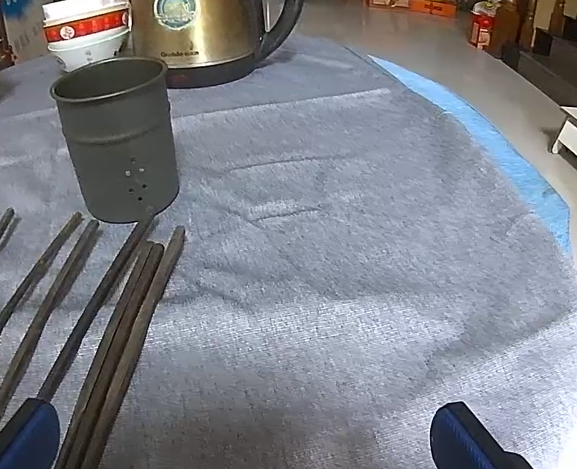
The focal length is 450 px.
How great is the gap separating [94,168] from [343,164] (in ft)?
0.658

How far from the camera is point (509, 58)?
8.752 feet

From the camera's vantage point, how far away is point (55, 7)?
18.64 inches

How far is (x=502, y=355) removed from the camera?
0.226 meters

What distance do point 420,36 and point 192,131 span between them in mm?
3114

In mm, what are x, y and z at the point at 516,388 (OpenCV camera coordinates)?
(125, 79, 209)

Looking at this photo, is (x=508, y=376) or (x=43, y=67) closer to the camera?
(x=508, y=376)

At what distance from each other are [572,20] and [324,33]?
186.3 centimetres

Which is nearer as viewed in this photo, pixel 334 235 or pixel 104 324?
pixel 104 324

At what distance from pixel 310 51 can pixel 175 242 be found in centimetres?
43.5

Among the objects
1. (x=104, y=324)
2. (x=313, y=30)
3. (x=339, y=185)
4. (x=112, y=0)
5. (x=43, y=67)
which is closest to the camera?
(x=104, y=324)

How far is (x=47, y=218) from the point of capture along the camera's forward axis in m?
0.312

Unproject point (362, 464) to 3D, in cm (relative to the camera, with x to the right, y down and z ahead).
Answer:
(3.6, 10.5, 18.5)

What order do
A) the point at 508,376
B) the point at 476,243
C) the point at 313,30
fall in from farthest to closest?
the point at 313,30
the point at 476,243
the point at 508,376

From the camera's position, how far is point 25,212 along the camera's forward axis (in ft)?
1.043

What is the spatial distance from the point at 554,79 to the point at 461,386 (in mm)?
2762

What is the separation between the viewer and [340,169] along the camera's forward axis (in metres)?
0.370

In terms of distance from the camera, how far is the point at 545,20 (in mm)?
2503

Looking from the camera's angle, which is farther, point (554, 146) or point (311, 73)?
point (554, 146)

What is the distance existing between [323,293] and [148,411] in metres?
0.119

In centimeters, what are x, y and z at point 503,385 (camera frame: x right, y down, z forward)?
(11.7, 7.8, 21.1)

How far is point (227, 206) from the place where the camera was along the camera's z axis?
0.326m

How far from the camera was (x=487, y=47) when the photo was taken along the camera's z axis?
2.879 m
